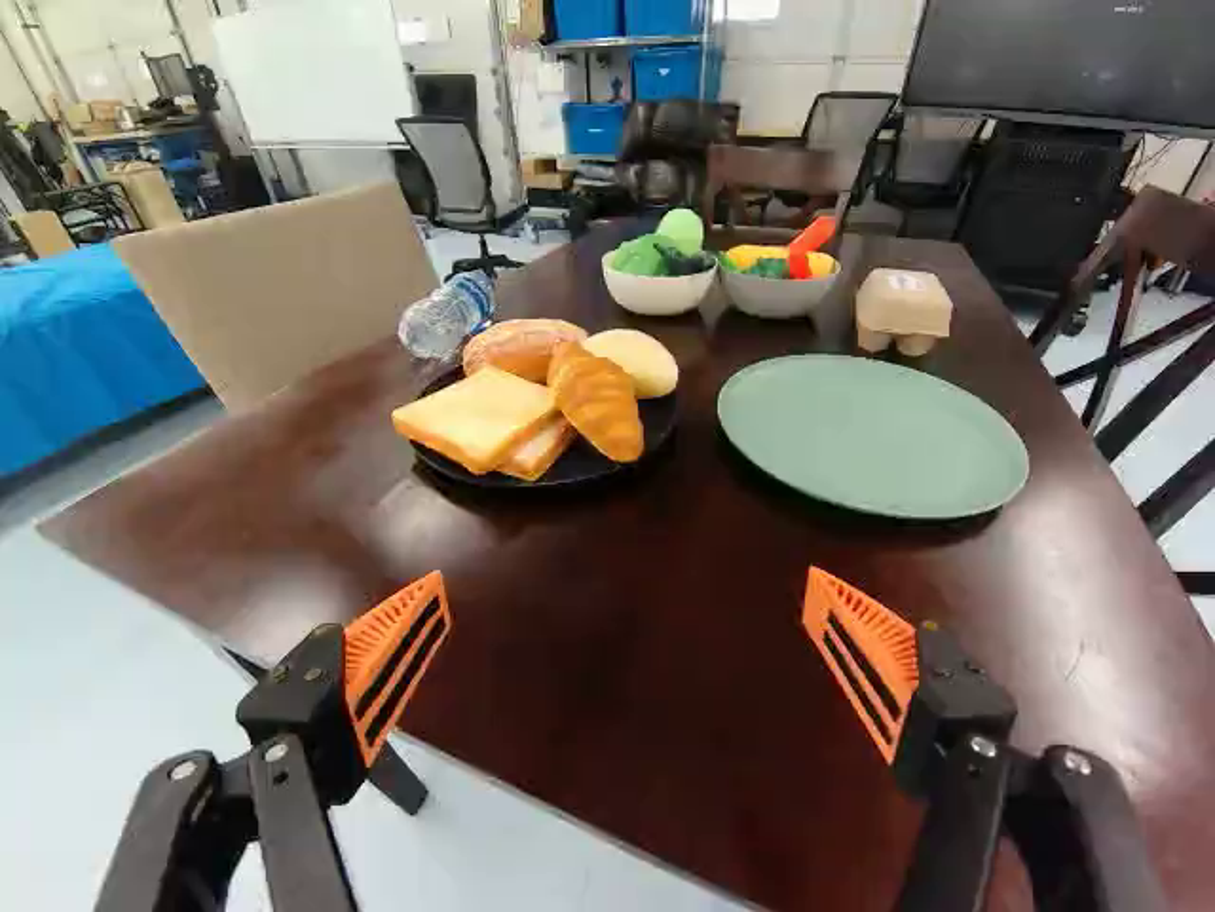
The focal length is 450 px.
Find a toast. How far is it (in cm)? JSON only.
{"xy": [477, 415], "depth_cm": 37.5}
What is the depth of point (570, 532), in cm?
32.8
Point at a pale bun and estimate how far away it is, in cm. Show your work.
Location: (640, 360)
Edges: (607, 331), (673, 391)
Apparent span = sqrt((673 - 607)^2 + (391 - 331)^2) = 89 px
True span: about 8.9 cm
Depth = focal length * true span / apparent span = 450 * 8.9 / 89 = 45.0 cm
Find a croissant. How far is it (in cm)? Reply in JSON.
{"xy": [600, 403], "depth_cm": 35.5}
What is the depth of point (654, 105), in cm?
263.8
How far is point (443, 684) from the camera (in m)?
0.243
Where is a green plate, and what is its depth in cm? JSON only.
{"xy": [874, 432], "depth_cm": 41.0}
